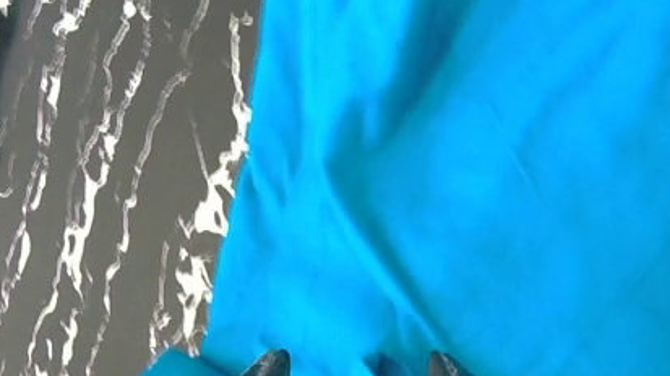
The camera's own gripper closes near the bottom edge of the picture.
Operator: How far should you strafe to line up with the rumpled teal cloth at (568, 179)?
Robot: Right: 2.5 inches.
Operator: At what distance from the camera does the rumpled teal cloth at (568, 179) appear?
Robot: 7.5 inches.
